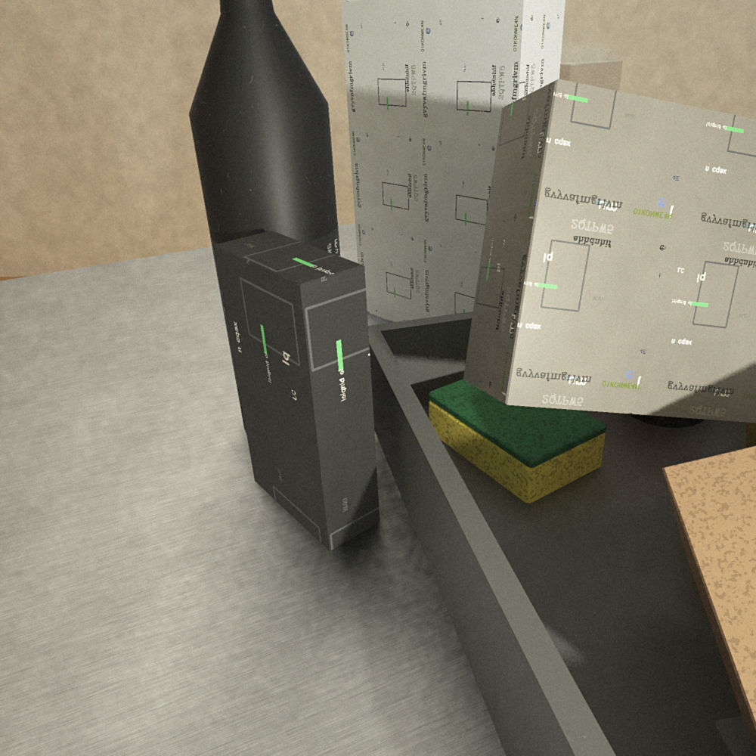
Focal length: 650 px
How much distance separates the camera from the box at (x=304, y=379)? Roughly 340 mm.
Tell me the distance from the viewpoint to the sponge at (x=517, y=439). Roughly 419 mm.
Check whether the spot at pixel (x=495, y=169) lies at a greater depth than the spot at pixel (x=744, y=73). Nope.
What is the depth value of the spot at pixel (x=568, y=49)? Roughly 2778 mm.
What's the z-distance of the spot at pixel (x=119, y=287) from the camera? Roughly 814 mm.
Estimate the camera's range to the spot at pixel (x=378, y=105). Roughly 585 mm.
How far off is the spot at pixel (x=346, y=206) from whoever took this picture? Roughly 3183 mm.
